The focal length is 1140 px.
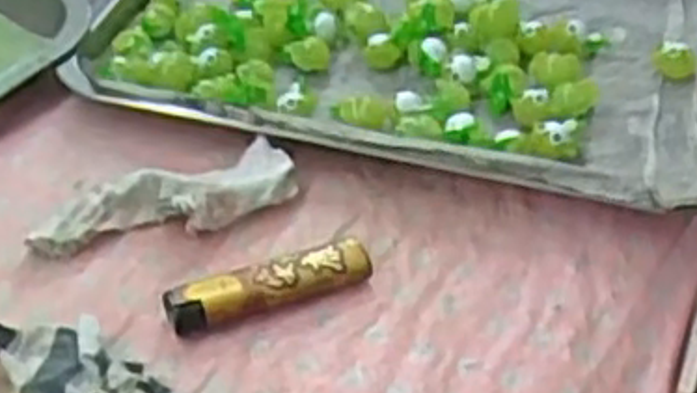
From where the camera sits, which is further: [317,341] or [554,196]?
[554,196]

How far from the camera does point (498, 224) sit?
472 mm

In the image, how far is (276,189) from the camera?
0.471m

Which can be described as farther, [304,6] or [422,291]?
[304,6]

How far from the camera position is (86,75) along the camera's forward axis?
0.507 m

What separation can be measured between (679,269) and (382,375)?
0.133 meters

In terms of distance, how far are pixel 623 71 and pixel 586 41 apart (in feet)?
0.073

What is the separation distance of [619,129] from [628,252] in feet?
0.246

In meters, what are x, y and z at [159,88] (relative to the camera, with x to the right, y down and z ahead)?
(-0.085, -0.048, 0.504)

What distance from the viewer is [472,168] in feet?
1.550

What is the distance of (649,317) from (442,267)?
0.080m

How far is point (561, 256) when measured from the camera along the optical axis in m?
0.459

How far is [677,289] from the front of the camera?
0.458 m

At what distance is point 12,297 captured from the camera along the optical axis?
1.437 ft

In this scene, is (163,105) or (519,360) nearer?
(519,360)

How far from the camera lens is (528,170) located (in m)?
0.466

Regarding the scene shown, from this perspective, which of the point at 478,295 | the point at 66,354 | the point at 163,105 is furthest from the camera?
the point at 163,105

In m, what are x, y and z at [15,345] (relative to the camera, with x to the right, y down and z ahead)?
(-0.118, 0.053, 0.402)

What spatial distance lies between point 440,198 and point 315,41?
10.8 cm

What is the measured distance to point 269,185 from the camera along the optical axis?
46.9 cm

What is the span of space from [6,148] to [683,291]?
28.9cm

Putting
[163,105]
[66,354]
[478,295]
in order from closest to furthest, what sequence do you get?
[66,354], [478,295], [163,105]

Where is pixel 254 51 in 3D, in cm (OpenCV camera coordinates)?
(-4.4, -6.8, 53.0)
